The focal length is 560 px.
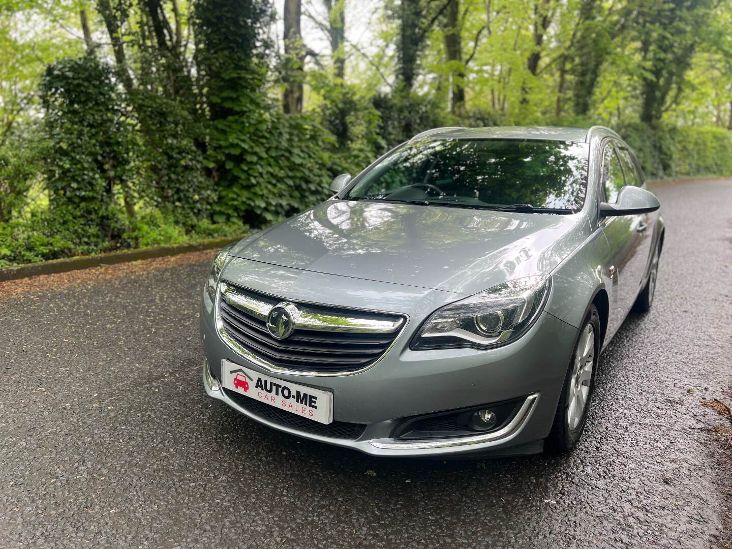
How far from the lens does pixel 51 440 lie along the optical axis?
2.79 m

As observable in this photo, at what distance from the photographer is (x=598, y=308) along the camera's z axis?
2930 mm

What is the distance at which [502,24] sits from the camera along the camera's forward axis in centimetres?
1830

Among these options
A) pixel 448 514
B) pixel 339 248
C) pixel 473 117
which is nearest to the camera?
pixel 448 514

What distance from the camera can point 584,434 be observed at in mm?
2938

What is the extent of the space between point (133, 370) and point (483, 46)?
16.8 meters

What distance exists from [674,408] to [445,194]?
6.07ft

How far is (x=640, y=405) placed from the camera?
3262 mm

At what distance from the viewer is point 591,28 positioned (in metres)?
18.8

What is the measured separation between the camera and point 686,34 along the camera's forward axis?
19828 millimetres

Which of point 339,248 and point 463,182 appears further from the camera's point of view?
point 463,182

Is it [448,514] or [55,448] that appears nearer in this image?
[448,514]

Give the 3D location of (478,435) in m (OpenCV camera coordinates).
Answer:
(0.45, 0.65, 2.25)

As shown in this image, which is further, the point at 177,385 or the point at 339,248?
the point at 177,385

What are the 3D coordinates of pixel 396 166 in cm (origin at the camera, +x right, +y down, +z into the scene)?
(22, -78, 404)

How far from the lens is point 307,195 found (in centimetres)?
899

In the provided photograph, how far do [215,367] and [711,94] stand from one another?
29.6 m

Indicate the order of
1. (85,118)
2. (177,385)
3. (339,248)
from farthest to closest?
(85,118), (177,385), (339,248)

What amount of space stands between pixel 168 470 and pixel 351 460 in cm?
83

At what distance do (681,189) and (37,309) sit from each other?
19.7m

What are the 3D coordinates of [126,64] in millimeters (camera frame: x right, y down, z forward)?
(-3157, -2769, 7348)

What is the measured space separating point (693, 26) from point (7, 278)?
22.6 metres

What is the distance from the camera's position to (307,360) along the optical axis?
2303mm
